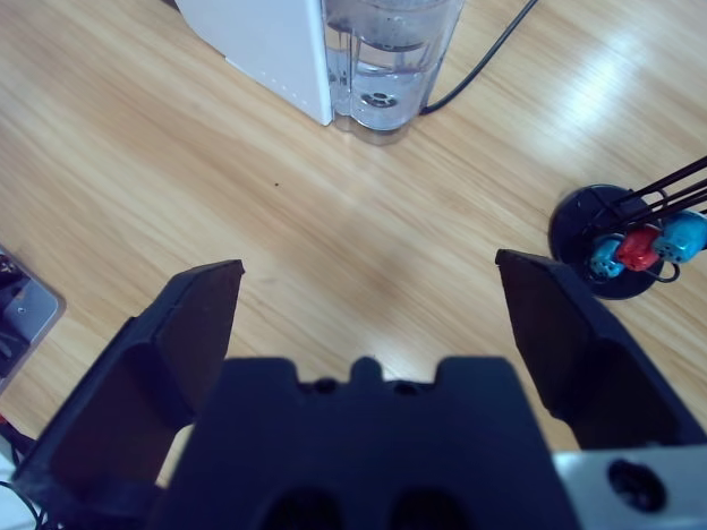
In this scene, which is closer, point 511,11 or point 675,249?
point 675,249

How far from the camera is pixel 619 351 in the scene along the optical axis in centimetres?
6.7

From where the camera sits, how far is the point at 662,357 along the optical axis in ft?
0.959

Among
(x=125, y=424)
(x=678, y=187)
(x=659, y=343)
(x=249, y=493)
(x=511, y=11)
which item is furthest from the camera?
(x=511, y=11)

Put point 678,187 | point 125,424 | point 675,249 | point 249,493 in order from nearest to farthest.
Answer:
point 249,493, point 125,424, point 675,249, point 678,187

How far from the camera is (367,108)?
28.7cm

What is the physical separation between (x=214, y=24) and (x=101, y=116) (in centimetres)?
14.2

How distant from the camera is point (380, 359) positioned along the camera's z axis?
0.956 feet

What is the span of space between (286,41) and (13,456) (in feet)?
1.333

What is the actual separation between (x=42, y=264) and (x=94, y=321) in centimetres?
7.4

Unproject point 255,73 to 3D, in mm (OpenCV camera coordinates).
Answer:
(-92, -181, 328)

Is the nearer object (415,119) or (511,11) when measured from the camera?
(415,119)

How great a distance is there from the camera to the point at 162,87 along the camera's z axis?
1.116 feet

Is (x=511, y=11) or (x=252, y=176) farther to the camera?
(x=511, y=11)

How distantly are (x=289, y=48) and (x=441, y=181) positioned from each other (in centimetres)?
16.8

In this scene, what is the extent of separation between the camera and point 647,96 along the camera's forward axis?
34.4 cm

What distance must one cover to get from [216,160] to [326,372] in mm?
222

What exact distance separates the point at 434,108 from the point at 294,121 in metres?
0.138

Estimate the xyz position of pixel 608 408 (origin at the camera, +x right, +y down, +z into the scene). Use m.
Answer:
(0.055, 0.031, 0.069)

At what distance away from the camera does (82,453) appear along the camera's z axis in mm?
56

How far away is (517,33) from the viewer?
0.356m

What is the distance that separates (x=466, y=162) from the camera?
328 millimetres

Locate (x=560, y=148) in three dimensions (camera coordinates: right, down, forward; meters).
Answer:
(0.206, -0.115, 0.331)
